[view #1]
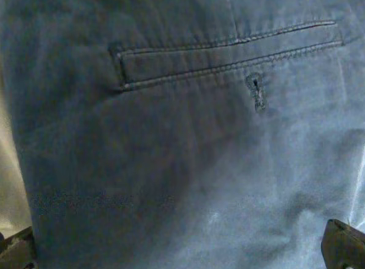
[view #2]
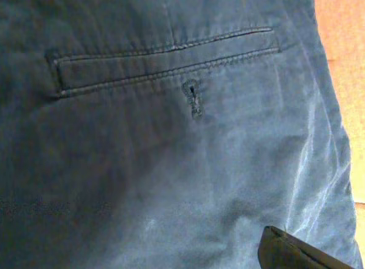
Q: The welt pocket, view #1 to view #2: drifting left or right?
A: left
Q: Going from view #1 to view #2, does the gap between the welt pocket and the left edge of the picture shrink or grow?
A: shrink
